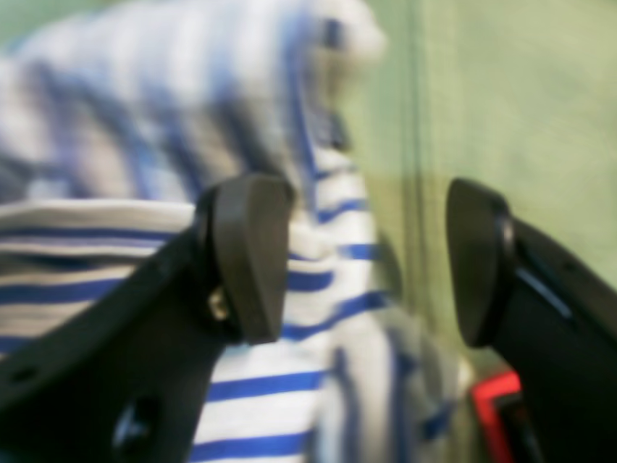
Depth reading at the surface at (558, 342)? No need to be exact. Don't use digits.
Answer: Sixty-five millimetres
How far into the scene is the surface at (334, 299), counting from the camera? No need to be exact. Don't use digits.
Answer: One hundred twenty-five millimetres
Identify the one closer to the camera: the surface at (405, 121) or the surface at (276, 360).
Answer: The surface at (276, 360)
